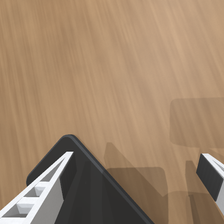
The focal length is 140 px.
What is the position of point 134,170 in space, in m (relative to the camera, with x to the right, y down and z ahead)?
(0.020, 0.052, 0.122)

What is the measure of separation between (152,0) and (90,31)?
6.9cm

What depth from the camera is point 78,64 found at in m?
0.15

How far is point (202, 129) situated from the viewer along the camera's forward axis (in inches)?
4.28

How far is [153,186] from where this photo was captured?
116 mm

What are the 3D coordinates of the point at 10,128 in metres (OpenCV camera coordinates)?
(-0.115, 0.019, 0.168)

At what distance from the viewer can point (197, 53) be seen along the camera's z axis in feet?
0.38

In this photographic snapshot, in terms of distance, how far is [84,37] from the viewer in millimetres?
150

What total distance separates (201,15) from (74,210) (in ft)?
0.69

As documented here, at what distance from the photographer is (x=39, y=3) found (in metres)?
0.17

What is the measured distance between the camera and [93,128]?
0.14 m

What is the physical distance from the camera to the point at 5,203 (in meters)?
0.16

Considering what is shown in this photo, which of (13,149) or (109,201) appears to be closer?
(109,201)

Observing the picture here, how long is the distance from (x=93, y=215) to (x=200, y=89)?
143 mm

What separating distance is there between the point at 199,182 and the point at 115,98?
10.2 centimetres

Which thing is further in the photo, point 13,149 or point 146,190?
point 13,149
